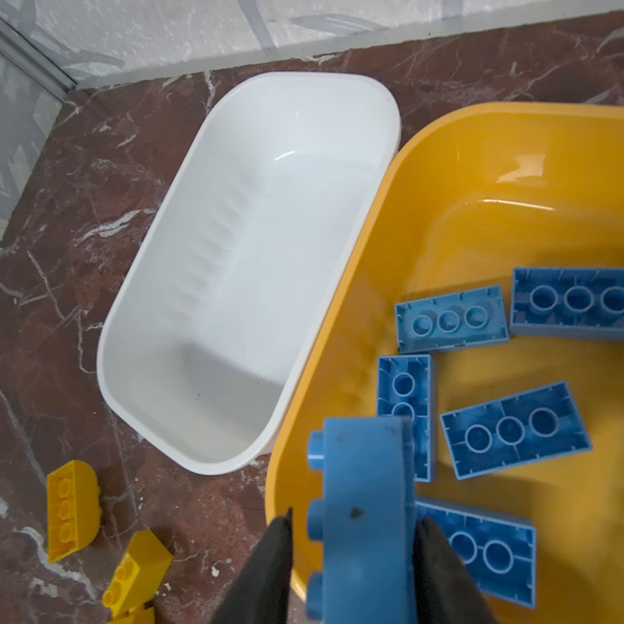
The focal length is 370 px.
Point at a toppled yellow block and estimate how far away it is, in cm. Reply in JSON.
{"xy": [72, 486], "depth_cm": 29.4}
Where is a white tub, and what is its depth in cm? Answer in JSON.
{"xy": [216, 315], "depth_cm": 30.7}
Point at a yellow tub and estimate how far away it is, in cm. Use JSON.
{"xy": [518, 185], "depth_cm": 22.1}
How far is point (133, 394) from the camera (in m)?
0.254
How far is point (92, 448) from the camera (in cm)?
32.6
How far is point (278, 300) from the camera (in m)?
0.287
